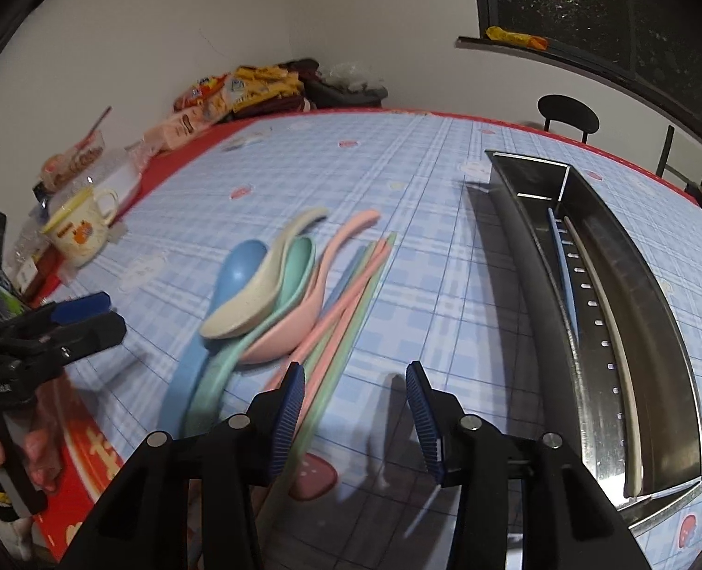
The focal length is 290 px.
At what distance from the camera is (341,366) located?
5.62 inches

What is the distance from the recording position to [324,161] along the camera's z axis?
1.077 feet

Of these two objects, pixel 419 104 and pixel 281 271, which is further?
pixel 419 104

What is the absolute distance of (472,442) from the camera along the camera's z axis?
0.06m

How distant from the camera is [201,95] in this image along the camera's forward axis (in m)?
0.59

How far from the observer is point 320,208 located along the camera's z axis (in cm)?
23.1

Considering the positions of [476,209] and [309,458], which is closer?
[309,458]

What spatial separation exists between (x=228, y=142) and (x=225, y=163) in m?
0.14

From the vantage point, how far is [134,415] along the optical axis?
0.13 m

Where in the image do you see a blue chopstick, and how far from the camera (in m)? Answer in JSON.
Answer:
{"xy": [562, 274], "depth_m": 0.161}

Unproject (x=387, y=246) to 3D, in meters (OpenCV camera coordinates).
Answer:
(0.026, -0.027, 0.200)

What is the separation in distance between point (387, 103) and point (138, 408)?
1341 millimetres

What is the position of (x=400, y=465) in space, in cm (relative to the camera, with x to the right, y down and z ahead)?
(2.1, 7.9, 10.6)

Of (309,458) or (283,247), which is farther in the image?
(283,247)

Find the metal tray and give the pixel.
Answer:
[658, 311]

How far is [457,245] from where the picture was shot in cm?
19.8

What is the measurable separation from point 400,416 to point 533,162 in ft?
0.81

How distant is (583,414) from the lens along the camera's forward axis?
0.07 m

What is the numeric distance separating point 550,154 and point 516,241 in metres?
0.28
